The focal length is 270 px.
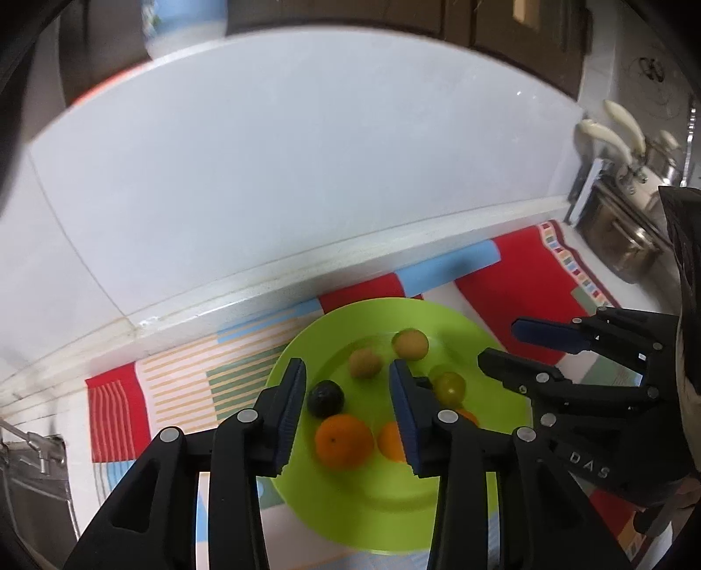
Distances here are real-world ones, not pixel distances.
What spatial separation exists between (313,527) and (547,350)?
0.281 m

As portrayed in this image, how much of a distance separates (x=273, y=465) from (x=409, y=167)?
23.5 centimetres

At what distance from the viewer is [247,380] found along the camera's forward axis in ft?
0.715

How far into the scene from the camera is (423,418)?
0.080 meters

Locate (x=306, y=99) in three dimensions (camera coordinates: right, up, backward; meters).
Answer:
(-0.027, 0.129, -0.140)

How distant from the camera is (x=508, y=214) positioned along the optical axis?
0.317m

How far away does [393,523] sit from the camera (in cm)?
13.6

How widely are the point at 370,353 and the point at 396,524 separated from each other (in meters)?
0.139

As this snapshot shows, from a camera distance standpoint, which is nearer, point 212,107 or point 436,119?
point 212,107

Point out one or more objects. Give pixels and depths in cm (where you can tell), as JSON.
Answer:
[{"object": "dark plum", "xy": [325, 398], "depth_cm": 18.5}, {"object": "white tiled wall", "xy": [306, 175], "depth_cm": 18.4}, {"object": "green fruit", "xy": [449, 387], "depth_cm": 19.1}, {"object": "lime-green plate", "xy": [386, 517], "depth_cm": 14.0}, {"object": "metal fixture", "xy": [39, 447]}]

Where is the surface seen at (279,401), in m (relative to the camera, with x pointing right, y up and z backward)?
(-0.024, -0.037, -0.090)

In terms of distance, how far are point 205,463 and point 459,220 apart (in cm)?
32.1

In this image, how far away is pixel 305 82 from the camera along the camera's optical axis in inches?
5.11

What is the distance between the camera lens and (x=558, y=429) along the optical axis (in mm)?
71

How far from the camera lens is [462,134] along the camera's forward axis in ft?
0.672

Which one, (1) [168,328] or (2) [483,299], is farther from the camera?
(2) [483,299]

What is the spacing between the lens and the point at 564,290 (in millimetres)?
289

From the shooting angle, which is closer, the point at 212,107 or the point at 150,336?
the point at 212,107
